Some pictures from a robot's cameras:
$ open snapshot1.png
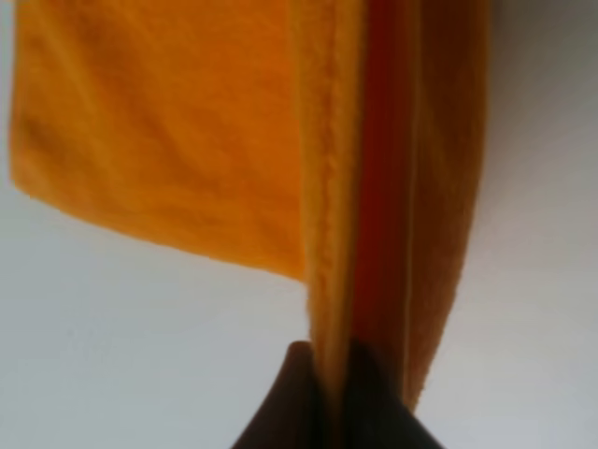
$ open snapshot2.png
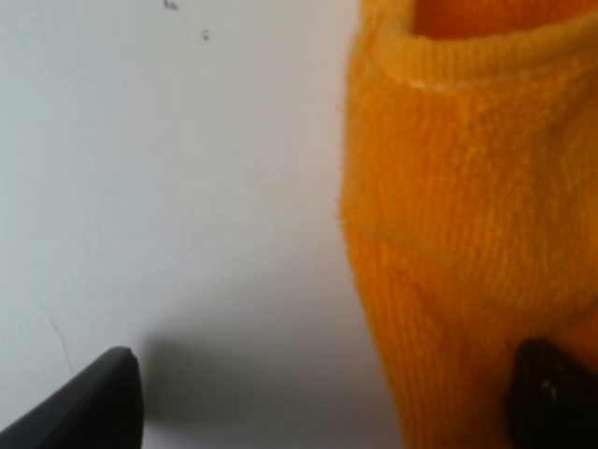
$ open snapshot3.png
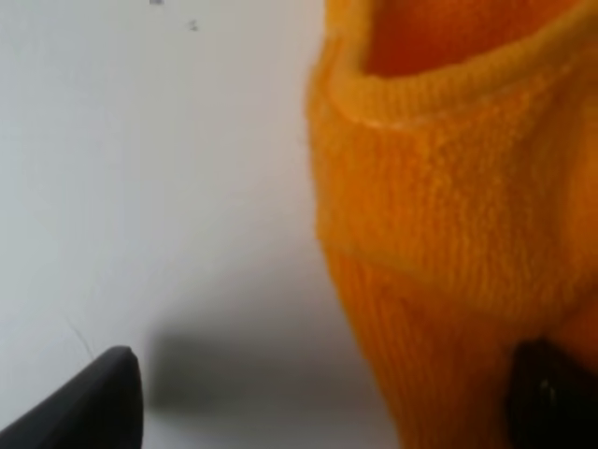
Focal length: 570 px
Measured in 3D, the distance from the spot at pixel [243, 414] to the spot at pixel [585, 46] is 4 inches.
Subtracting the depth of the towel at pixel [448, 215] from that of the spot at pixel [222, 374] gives 1 inch.
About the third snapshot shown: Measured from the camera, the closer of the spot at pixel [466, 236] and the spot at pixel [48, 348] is the spot at pixel [466, 236].
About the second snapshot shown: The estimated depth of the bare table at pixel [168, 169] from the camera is 5 inches.
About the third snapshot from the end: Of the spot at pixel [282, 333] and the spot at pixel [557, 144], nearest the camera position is the spot at pixel [557, 144].
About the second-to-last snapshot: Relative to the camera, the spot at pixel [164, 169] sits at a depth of 5 inches.
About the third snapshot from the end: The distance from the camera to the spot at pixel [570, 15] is 7 inches.
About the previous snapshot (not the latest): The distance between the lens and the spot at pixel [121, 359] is 4 inches.
